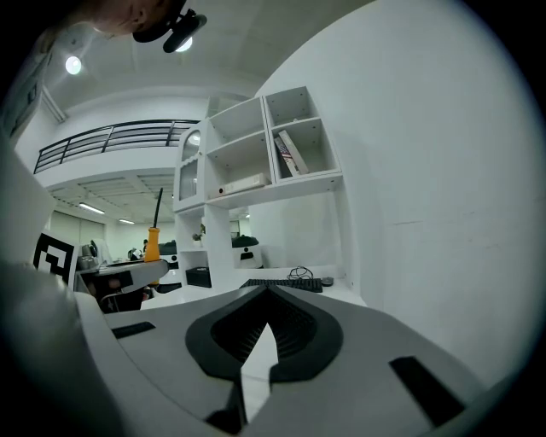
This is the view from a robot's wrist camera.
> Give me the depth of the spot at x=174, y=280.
103.2 centimetres
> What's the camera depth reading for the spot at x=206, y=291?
63.8 centimetres
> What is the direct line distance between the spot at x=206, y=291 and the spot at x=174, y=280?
71.7 centimetres
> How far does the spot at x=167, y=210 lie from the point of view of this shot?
373.0 centimetres
